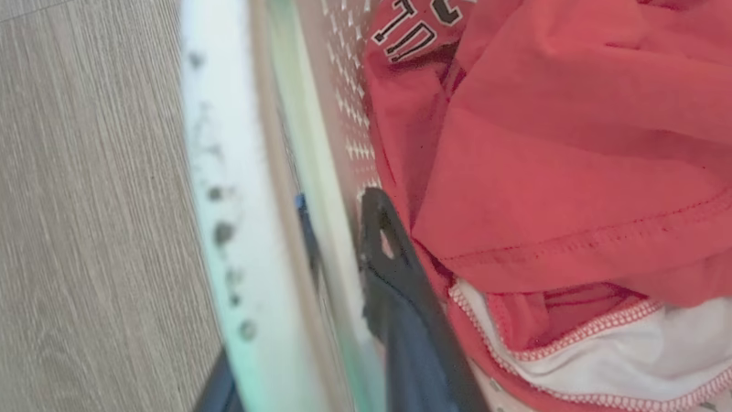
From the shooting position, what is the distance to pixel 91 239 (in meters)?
0.296

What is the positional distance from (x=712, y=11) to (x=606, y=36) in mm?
56

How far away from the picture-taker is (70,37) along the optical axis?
27.9cm

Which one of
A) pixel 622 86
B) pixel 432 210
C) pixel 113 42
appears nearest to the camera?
pixel 622 86

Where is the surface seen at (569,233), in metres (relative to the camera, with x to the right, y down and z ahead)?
(0.068, 0.009, 0.154)

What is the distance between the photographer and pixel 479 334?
6.70 inches

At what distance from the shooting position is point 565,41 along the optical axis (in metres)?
0.124

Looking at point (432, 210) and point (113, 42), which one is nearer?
point (432, 210)

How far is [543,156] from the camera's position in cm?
14.8

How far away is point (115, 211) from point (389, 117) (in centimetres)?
21.7

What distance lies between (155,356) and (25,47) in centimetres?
22.7

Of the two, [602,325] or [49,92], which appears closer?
[602,325]

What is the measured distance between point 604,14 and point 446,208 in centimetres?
7.8

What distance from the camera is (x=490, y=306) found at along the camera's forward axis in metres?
0.166

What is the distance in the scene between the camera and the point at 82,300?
301 mm

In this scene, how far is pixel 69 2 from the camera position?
276 mm

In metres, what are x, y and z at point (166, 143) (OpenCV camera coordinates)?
(-0.132, -0.041, 0.288)

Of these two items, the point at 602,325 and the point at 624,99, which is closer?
the point at 624,99

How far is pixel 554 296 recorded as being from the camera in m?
0.174

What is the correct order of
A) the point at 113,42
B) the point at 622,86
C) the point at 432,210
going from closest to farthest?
the point at 622,86
the point at 432,210
the point at 113,42

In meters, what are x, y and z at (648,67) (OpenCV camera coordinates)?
(0.080, -0.039, 0.123)

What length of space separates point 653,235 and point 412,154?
85 mm

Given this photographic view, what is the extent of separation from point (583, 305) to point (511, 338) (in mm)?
31
